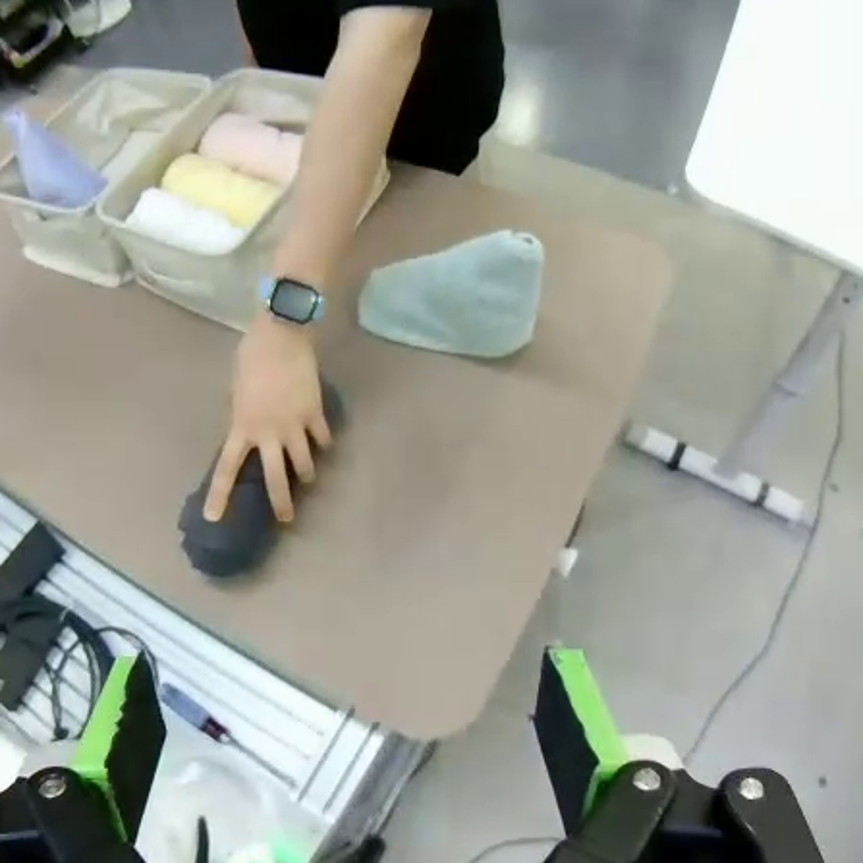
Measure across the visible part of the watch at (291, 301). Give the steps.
Real span ≈ 5.0 cm
Opposite edges: (265, 301), (323, 301)
Apparent span = 323 - 265 = 58 px
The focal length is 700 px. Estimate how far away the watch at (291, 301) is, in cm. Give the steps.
Distance from the camera = focal length · real span / apparent span = 700 · 5.0 / 58 = 60.3 cm
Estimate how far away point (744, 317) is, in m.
1.662
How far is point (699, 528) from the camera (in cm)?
145.3
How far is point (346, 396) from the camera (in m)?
0.713
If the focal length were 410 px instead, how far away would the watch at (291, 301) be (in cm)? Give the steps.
Distance from the camera = focal length · real span / apparent span = 410 · 5.0 / 58 = 35.3 cm
